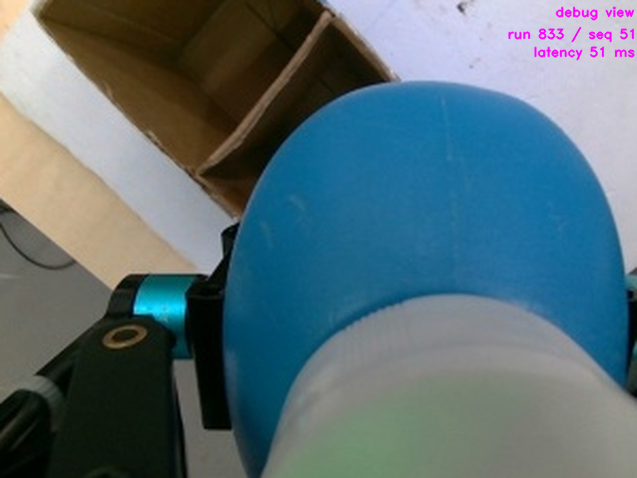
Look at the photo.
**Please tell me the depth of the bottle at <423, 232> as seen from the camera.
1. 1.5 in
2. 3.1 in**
2

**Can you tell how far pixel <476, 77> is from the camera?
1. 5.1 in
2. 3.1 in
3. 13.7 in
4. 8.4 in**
3

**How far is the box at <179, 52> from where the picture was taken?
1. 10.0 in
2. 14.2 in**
2

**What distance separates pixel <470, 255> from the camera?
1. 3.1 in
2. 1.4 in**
1

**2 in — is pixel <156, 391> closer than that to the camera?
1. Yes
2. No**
2

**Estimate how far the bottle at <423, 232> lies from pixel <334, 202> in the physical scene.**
0.7 in

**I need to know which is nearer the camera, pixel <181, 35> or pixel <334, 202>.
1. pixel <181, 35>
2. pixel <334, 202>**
2

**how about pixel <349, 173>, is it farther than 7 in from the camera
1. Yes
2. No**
2

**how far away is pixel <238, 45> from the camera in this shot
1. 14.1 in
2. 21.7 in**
1

